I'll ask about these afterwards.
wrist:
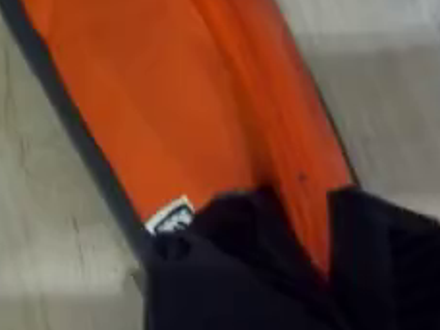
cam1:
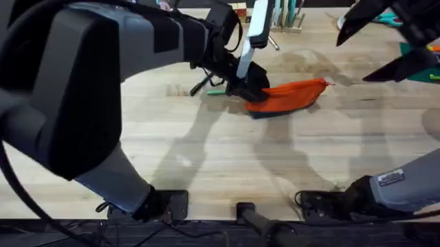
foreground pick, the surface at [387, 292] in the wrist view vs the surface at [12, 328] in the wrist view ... surface at [387, 292] in the wrist view
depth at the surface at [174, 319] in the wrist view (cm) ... 13
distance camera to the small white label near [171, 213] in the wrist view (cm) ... 22
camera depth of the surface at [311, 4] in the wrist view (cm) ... 31
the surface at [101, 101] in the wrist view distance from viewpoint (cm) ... 23
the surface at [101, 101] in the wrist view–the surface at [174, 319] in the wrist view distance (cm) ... 12
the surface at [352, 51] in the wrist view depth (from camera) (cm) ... 31
